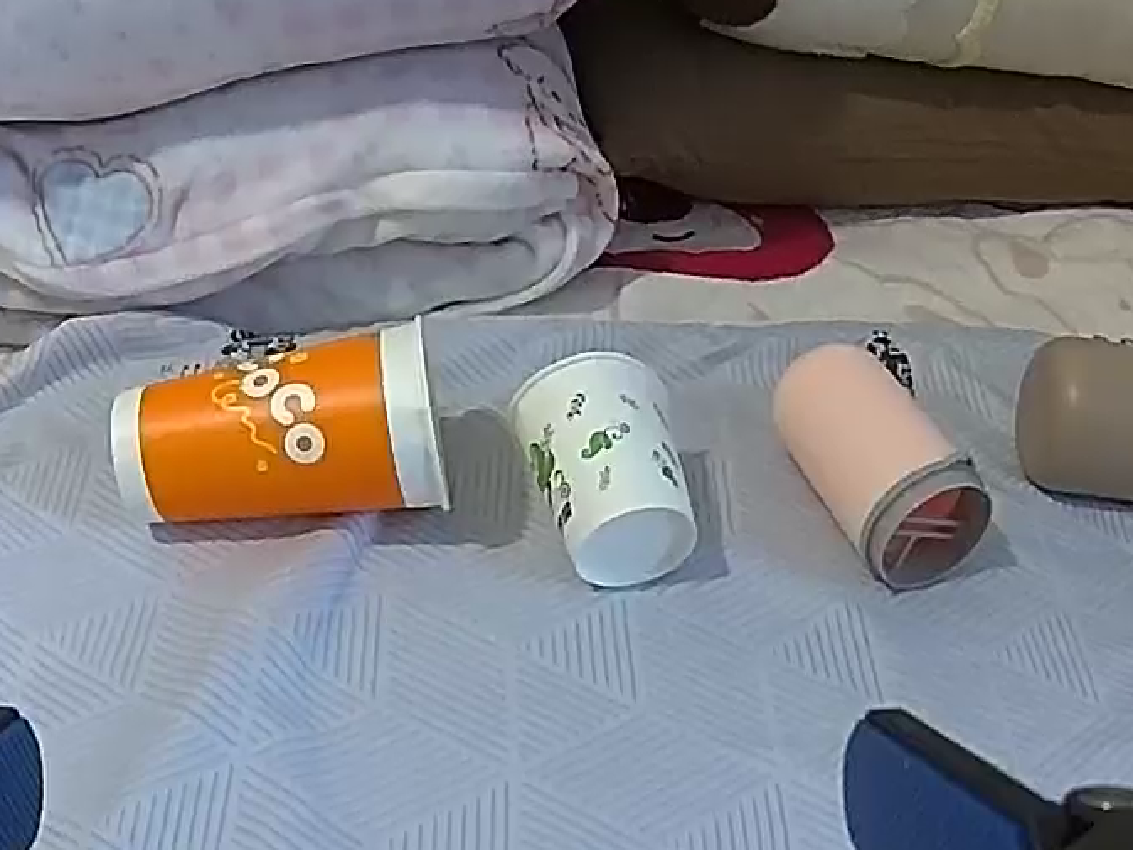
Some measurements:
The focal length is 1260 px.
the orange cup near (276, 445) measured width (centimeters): 6.8
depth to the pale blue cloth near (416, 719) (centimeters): 46.5
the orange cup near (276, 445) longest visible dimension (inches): 5.4
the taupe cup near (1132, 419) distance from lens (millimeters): 519
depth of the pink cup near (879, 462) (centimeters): 50.2
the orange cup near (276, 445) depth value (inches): 19.9
